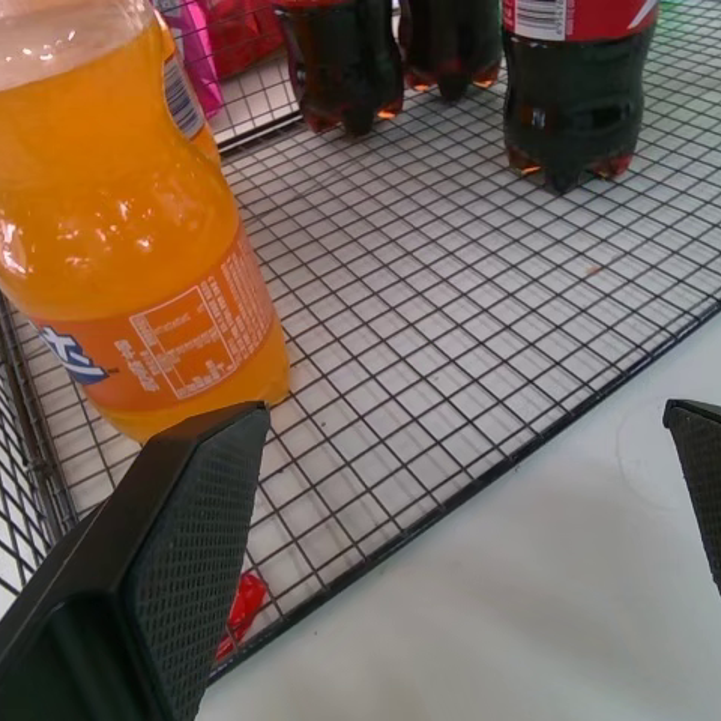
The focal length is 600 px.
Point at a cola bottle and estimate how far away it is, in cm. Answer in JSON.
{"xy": [574, 81], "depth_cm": 23.4}
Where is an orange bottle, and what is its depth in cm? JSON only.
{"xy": [98, 226], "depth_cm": 13.9}
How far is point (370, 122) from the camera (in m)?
0.32
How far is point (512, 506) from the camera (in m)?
0.17
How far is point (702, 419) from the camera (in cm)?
9.3
